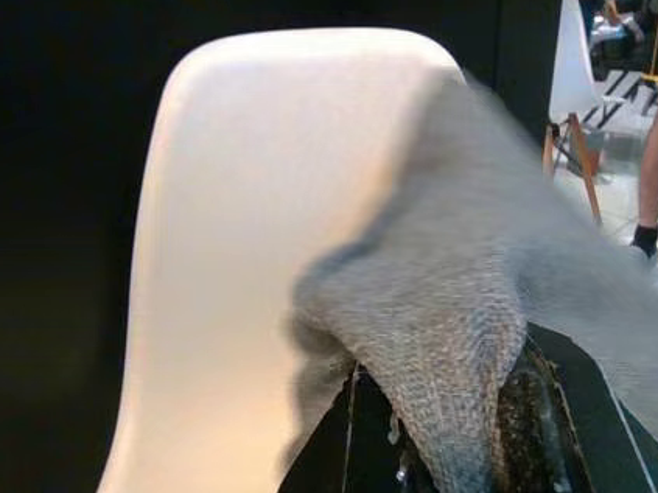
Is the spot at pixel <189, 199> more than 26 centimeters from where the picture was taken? yes
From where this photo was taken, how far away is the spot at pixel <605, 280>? ~13 centimeters
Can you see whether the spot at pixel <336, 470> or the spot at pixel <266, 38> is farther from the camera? the spot at pixel <266, 38>
